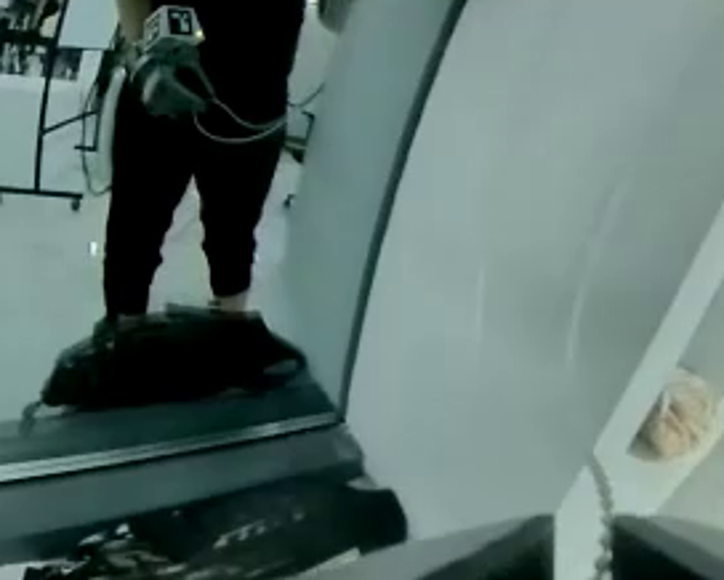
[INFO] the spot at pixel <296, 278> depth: 78.1 centimeters.
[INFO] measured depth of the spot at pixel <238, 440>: 52.3 centimeters.
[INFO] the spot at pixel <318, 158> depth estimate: 72.2 centimeters.
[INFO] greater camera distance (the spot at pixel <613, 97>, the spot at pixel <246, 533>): The spot at pixel <246, 533>.
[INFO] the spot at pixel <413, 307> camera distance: 45.1 centimeters.
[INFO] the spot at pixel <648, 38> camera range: 21.0 centimeters.
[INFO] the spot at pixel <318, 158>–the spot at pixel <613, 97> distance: 55.0 centimeters.
